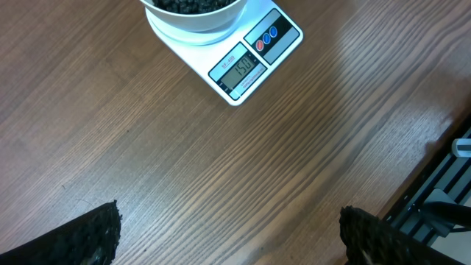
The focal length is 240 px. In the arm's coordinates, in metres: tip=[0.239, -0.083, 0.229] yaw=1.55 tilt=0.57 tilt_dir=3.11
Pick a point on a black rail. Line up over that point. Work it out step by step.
Black rail: pixel (398, 213)
Spot straight below the gripper: (235, 176)
Gap right in the image ≈ 0.233 m
Gap up in the image ≈ -0.051 m
Image right, in the arm's axes = (cos(yaw), sin(yaw)) = (cos(1.55), sin(1.55)) = (0.021, 1.000)
Image up, in the arm's axes = (-sin(yaw), cos(yaw)) = (-1.000, 0.021)
Move = gap right × image right + gap up × image up = 0.233 × (0.021, 1.000) + (-0.051) × (-1.000, 0.021) = (0.056, 0.232) m
Goal = tip + move = (0.239, -0.083) + (0.056, 0.232) = (0.295, 0.149) m
Distance to move = √(0.056² + 0.232²) = 0.239 m
Lined up before moving (within 0.02 m)? 0.239 ≥ 0.02, so no
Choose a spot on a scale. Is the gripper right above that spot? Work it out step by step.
Scale: pixel (276, 33)
Spot straight below the gripper: (235, 176)
Gap right in the image ≈ 0.057 m
Gap up in the image ≈ 0.203 m
Image right, in the arm's axes = (cos(yaw), sin(yaw)) = (cos(1.55), sin(1.55)) = (0.021, 1.000)
Image up, in the arm's axes = (-sin(yaw), cos(yaw)) = (-1.000, 0.021)
Move = gap right × image right + gap up × image up = 0.057 × (0.021, 1.000) + 0.203 × (-1.000, 0.021) = (-0.202, 0.061) m
Goal = tip + move = (0.239, -0.083) + (-0.202, 0.061) = (0.037, -0.022) m
Distance to move = √((-0.202)² + 0.061²) = 0.211 m
Lined up (within 0.02 m)? 0.211 ≥ 0.02, so no
